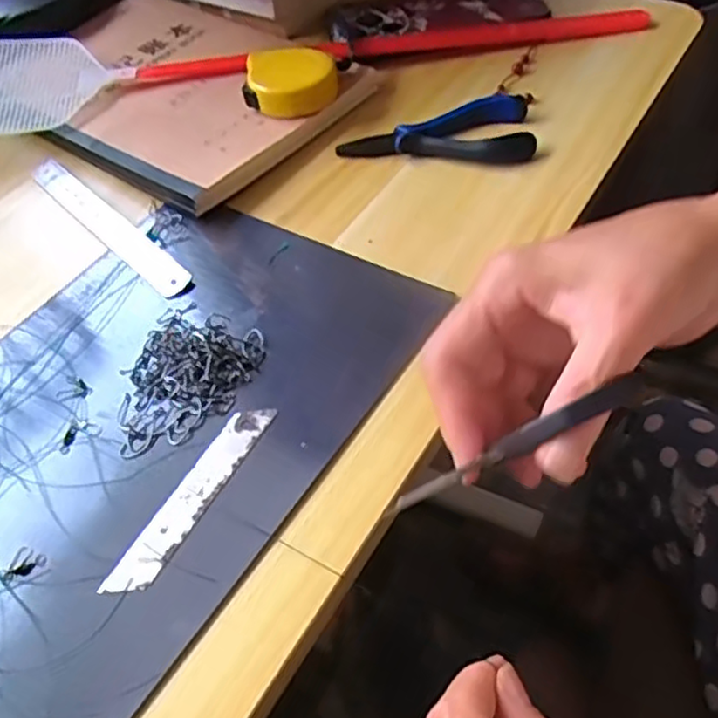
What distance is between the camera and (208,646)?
25.8 cm

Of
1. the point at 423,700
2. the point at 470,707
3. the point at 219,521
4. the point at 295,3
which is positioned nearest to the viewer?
the point at 470,707

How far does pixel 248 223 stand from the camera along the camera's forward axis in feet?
1.363

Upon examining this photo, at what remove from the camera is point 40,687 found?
25.6 cm

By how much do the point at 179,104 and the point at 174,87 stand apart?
1.8 cm

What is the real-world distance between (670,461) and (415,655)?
1.855 feet

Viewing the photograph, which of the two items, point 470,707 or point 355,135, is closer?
point 470,707

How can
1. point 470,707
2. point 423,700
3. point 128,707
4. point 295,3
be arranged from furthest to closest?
point 423,700 > point 295,3 > point 128,707 > point 470,707

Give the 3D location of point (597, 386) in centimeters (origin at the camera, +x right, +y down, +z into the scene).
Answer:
(8.0, 0.9, 22.0)

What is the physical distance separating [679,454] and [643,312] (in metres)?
0.432

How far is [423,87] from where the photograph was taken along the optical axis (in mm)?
486

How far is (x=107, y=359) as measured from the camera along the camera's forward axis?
0.359 m

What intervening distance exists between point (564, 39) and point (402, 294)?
275 mm

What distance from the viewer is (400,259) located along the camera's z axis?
15.01 inches

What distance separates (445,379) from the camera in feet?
0.853

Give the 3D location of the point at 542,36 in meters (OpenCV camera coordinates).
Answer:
(0.135, -0.236, 0.497)

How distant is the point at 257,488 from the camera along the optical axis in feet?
0.979

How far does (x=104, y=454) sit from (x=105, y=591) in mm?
69

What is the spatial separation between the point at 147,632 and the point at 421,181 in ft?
0.967

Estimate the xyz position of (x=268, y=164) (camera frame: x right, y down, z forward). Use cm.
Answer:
(-5.5, -12.0, 43.1)

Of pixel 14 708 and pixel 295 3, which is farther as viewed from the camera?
pixel 295 3

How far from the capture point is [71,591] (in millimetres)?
279

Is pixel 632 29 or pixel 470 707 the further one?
pixel 632 29
